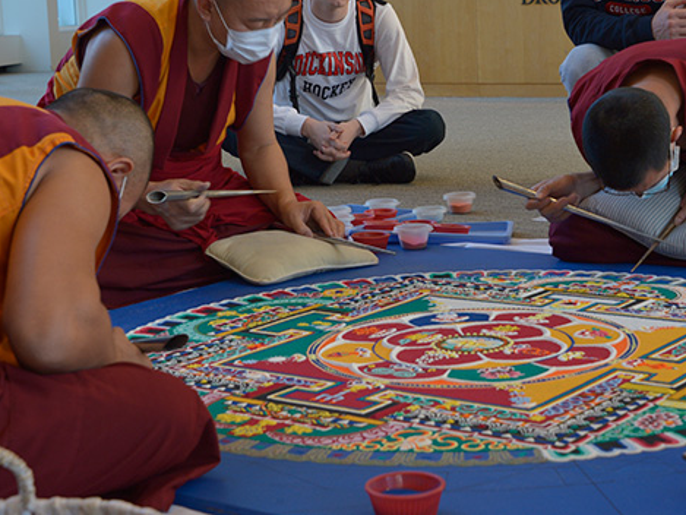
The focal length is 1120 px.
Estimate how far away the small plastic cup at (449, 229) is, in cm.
335.4
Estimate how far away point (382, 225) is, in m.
3.375
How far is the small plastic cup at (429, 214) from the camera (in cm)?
357.0
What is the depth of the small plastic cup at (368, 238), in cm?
313.7
